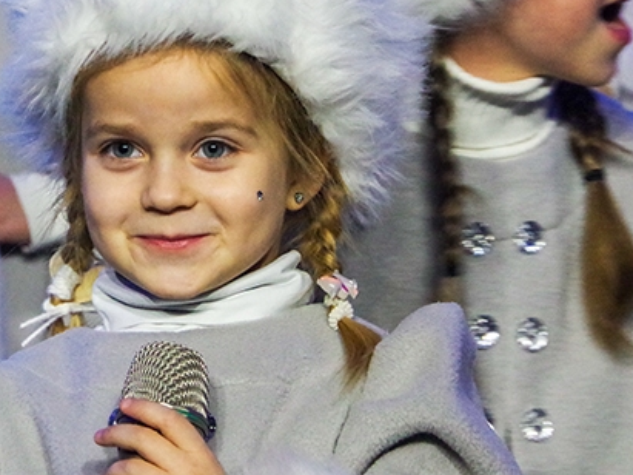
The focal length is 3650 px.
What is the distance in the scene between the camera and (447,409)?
3.92 meters

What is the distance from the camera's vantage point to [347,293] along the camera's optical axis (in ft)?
13.8

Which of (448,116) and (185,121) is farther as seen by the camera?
(448,116)

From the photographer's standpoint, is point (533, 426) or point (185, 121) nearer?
point (185, 121)

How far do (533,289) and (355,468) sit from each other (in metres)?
1.18

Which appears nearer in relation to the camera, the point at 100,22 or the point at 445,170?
the point at 100,22

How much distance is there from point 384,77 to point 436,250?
858mm

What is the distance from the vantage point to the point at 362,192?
14.4 ft

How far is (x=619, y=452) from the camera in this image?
4.92 metres

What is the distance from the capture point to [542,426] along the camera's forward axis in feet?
16.1

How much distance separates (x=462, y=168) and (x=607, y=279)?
308 mm

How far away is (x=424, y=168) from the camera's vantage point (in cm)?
520

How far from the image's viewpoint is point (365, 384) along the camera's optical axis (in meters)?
4.04

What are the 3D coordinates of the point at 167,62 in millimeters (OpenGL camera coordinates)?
(-168, 196, -4095)

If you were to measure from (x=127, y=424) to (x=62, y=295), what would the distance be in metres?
0.89

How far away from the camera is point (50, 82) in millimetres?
4297

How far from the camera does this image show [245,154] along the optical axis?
4105mm

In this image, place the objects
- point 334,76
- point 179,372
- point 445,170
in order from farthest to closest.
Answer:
1. point 445,170
2. point 334,76
3. point 179,372

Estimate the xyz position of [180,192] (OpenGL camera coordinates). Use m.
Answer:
(-0.15, 0.05, -4.02)

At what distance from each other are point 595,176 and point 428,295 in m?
0.28

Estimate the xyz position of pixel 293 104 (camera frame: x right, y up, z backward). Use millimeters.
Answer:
(-27, 155, -4242)

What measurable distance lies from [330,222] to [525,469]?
0.67 meters

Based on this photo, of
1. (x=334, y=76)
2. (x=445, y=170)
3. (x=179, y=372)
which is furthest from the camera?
(x=445, y=170)
